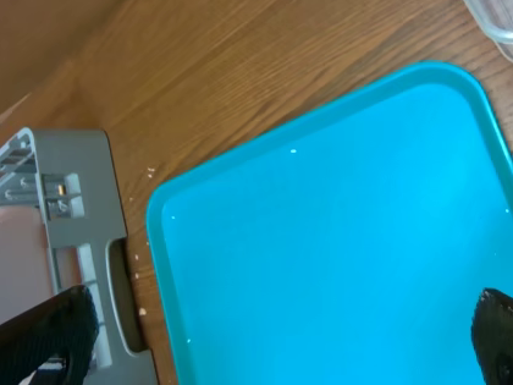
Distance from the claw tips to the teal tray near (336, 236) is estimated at 11 inches.
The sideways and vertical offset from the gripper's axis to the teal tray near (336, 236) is 2 inches right and 6 inches down.
